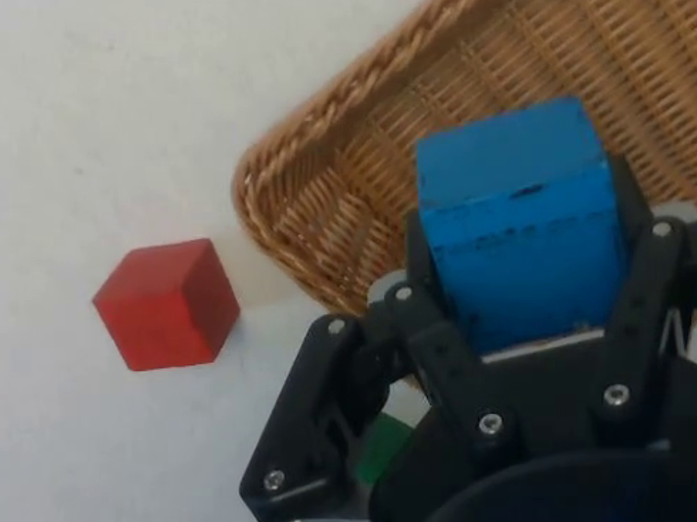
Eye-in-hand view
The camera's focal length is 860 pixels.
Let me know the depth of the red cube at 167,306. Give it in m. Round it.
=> 0.44 m.
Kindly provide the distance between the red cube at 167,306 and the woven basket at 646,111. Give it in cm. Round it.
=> 25 cm.
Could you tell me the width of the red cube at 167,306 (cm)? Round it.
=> 7 cm.
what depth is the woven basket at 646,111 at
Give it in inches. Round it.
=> 15 in.
